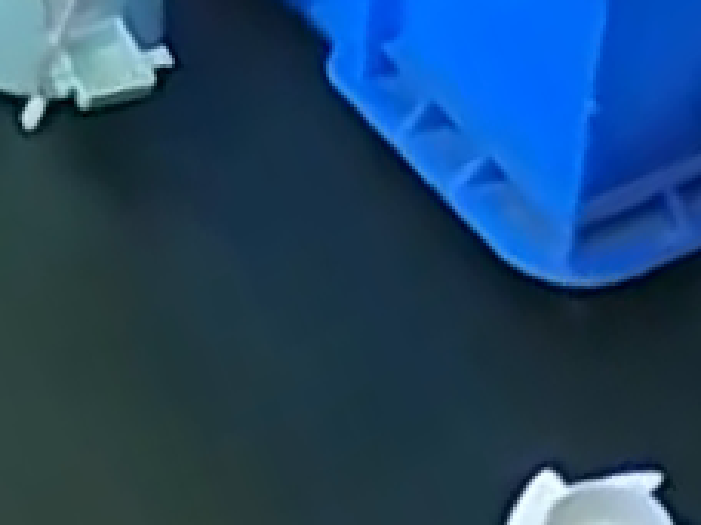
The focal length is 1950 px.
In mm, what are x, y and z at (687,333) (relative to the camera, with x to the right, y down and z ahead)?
(80, 17, 463)

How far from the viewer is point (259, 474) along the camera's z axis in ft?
1.46

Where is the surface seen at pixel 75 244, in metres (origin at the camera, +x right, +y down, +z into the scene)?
(-0.068, -0.005, 0.484)

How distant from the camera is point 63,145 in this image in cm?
49.3

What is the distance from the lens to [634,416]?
0.45m

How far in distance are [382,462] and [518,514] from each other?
0.04 meters

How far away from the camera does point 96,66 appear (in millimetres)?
504

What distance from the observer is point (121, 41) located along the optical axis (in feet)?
1.66

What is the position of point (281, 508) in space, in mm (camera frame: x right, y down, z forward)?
(-15, 54, 434)

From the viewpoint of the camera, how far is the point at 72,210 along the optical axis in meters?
0.49

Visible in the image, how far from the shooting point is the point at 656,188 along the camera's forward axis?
1.526 ft

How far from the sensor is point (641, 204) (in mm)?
463

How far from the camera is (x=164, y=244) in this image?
19.26 inches

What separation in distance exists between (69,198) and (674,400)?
15.8cm
